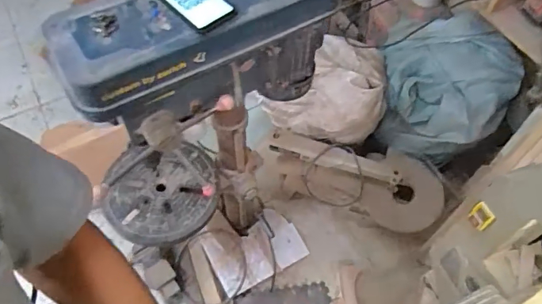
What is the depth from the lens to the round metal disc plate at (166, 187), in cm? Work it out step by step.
Edge pixels: (100, 203), (217, 203)
Actual size across the line of sight ≈ 28.4 cm
Size in the image = 217 - 100 = 117 px
Focal length ≈ 450 px
Distance = focal length · actual size / size in the image = 450 · 28.4 / 117 = 109.2 cm
